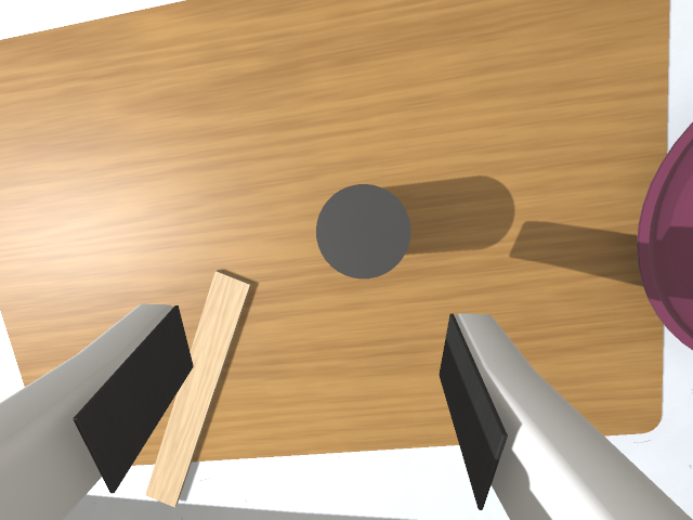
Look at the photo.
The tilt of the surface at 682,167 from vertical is 70 degrees.
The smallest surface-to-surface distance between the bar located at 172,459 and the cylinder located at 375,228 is 0.062 m.
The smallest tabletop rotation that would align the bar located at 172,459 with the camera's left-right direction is 69 degrees.
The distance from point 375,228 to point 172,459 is 0.229 m.
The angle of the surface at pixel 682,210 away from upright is 90 degrees.
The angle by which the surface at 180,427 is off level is 0 degrees.
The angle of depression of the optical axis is 79 degrees.
